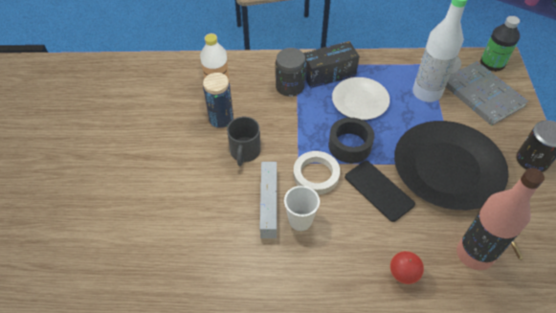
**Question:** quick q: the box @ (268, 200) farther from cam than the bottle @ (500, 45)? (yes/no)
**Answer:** No

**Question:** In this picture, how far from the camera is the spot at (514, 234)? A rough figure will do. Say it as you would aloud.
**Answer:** Three feet

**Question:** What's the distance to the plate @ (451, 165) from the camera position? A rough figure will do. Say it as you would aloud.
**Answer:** Four feet

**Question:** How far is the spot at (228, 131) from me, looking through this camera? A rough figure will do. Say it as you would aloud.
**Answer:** Four feet

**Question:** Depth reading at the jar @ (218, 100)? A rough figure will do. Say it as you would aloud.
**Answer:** Four feet

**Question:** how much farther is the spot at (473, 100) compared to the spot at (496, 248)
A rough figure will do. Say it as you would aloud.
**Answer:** One foot

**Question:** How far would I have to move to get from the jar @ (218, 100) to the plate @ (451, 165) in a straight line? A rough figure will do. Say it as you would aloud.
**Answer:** Two feet

